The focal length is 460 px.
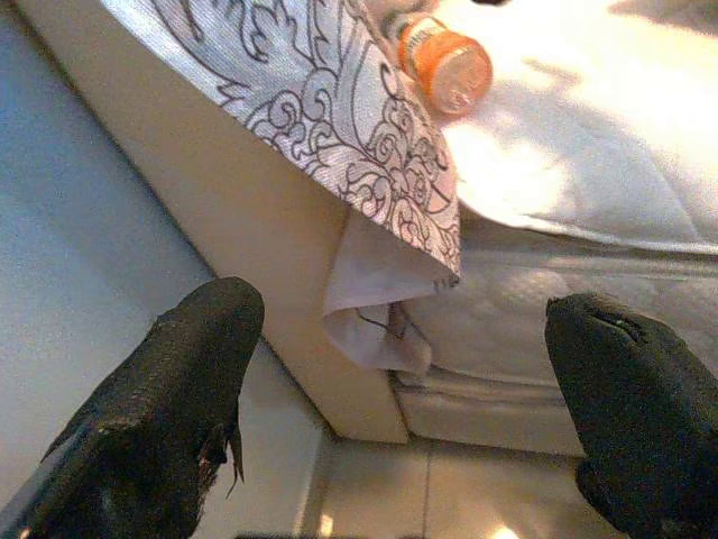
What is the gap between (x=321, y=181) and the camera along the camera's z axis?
0.718 ft

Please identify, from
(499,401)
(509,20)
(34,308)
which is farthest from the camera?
(499,401)

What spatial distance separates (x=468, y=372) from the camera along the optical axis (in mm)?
535

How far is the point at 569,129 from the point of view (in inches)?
14.44

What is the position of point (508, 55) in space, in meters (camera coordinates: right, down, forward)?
(0.144, -0.208, 0.434)

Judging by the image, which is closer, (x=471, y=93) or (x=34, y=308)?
(x=34, y=308)

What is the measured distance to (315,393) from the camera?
65.0 cm

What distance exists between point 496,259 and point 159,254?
0.272 meters

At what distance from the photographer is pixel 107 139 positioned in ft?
0.986

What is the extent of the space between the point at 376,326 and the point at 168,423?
0.349 metres

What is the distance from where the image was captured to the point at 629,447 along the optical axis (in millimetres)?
72

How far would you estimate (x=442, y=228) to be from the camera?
0.301 m

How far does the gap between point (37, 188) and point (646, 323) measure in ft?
0.971

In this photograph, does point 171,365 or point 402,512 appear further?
point 402,512

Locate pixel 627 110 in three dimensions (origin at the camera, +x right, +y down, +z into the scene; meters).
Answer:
(0.220, -0.133, 0.371)

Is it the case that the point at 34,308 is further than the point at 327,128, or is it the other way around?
the point at 34,308

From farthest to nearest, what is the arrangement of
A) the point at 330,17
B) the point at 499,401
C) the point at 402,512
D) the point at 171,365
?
the point at 402,512 > the point at 499,401 > the point at 330,17 > the point at 171,365

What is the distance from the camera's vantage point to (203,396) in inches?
2.82

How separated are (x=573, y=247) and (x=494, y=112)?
0.130 m

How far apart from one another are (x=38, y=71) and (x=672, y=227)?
0.432 m

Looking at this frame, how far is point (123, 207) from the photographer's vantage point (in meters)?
0.319

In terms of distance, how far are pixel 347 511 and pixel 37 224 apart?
648 millimetres

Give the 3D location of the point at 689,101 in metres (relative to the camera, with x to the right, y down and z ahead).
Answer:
(0.268, -0.139, 0.367)
